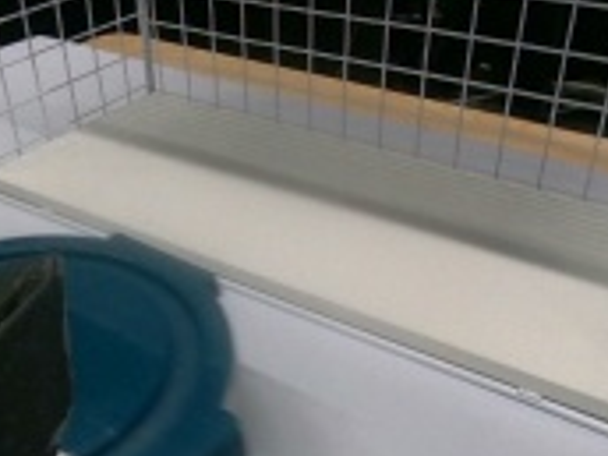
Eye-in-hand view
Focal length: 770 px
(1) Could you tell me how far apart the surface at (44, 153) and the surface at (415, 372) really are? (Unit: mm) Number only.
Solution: 283
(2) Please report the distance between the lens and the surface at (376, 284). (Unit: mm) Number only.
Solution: 364
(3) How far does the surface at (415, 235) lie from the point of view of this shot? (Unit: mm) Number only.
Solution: 400
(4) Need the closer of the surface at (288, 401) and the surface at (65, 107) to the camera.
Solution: surface at (288, 401)
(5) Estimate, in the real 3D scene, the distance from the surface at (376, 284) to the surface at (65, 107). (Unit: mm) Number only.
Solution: 328
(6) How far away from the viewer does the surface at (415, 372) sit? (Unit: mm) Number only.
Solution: 330
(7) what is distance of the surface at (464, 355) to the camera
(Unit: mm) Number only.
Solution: 324
